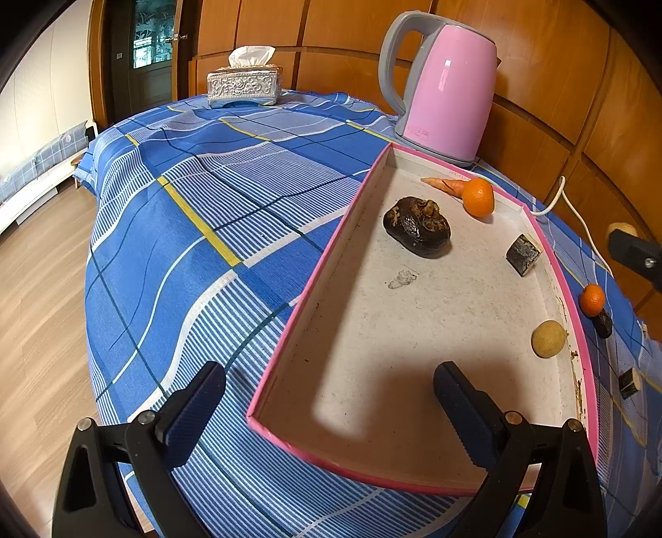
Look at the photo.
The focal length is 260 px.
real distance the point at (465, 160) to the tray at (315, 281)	0.367m
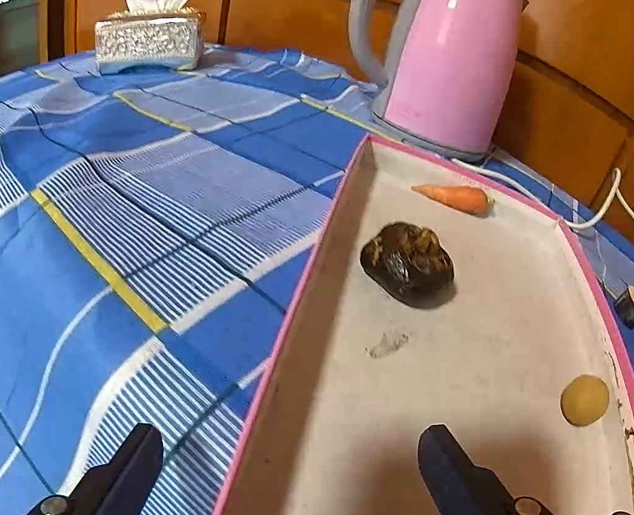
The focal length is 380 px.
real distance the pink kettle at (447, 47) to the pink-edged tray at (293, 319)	0.334m
